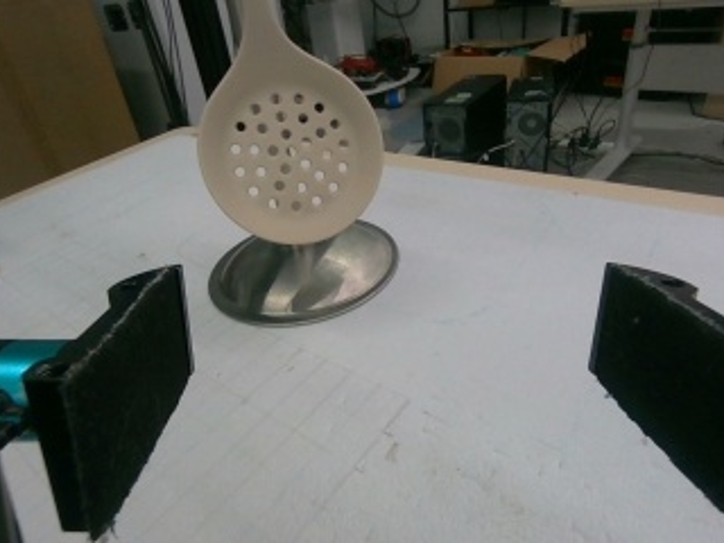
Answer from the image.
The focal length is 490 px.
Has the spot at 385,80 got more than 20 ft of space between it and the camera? No
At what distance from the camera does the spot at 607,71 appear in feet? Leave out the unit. 8.3
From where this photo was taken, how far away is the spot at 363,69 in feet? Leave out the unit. 9.6
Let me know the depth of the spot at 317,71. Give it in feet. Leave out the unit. 0.9
